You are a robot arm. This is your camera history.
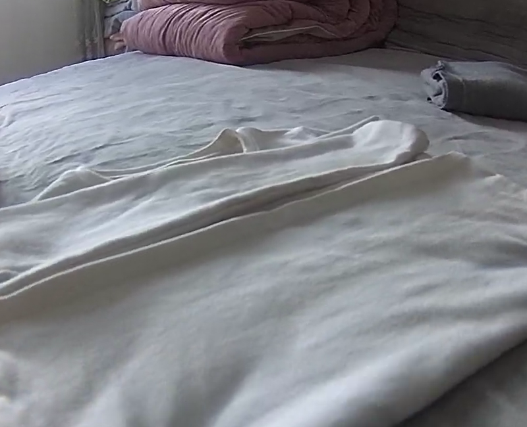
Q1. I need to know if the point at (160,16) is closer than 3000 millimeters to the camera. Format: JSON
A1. {"answer": true}

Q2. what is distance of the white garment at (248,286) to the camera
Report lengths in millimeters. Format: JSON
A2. {"answer_mm": 238}

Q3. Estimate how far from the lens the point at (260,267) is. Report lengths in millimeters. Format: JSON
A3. {"answer_mm": 253}

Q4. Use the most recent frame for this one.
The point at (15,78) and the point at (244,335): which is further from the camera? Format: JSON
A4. {"answer": "point at (15,78)"}

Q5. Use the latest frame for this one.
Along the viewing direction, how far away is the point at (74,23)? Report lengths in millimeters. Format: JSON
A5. {"answer_mm": 2253}

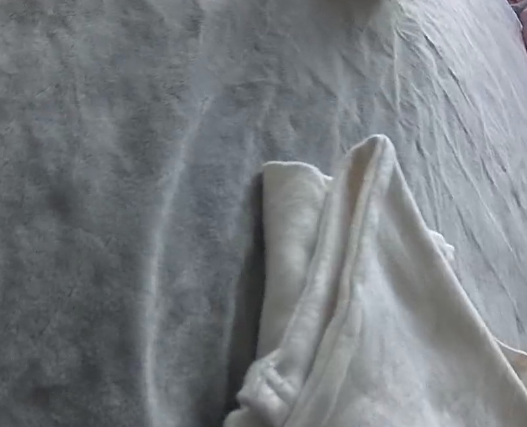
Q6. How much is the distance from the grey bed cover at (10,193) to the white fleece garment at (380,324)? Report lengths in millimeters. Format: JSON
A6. {"answer_mm": 145}

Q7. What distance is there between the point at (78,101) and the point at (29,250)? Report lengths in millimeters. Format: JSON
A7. {"answer_mm": 52}

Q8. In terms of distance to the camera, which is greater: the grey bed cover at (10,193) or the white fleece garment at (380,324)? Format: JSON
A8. {"answer": "white fleece garment"}

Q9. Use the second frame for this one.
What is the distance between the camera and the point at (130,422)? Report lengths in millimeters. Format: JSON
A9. {"answer_mm": 124}

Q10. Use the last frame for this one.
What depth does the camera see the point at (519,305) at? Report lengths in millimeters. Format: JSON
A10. {"answer_mm": 428}

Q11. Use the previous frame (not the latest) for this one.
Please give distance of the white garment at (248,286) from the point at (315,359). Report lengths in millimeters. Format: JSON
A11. {"answer_mm": 61}

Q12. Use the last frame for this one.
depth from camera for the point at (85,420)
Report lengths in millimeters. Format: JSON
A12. {"answer_mm": 115}

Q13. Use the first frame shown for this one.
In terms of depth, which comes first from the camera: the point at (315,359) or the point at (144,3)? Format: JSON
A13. {"answer": "point at (315,359)"}

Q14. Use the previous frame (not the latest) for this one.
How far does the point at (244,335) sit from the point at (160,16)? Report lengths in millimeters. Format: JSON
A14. {"answer_mm": 1184}

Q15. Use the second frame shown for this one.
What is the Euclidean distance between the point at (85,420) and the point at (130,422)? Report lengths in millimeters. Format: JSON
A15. {"answer_mm": 14}

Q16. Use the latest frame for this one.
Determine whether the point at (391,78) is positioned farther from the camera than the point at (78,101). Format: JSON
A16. {"answer": true}

